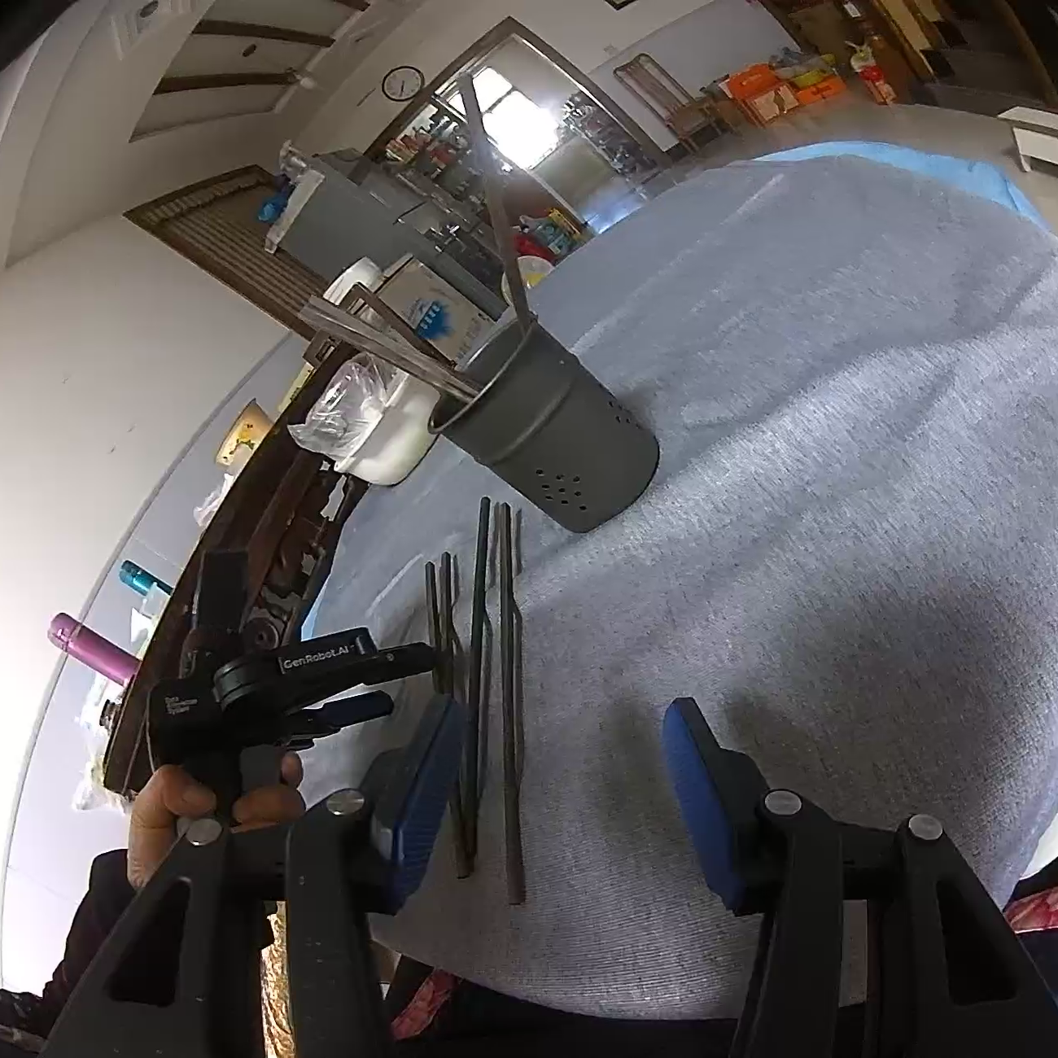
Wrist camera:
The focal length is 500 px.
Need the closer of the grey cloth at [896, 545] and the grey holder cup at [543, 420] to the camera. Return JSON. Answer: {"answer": "grey cloth"}
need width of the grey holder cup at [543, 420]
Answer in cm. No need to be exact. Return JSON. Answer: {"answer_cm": 7}
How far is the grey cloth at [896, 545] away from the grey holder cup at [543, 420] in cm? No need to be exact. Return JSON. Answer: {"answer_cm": 15}
